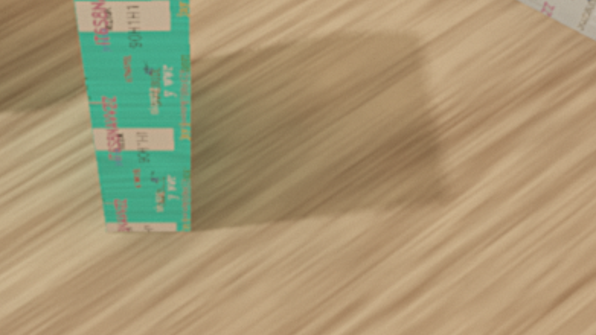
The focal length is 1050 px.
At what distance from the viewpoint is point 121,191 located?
1.399ft

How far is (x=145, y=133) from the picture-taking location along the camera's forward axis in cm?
39.2

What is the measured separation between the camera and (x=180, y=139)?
397mm

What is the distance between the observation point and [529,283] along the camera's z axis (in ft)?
1.51

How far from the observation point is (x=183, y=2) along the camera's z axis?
33.2 centimetres

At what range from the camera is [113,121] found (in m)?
0.38

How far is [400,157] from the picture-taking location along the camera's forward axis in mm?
489

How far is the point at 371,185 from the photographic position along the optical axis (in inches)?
18.89
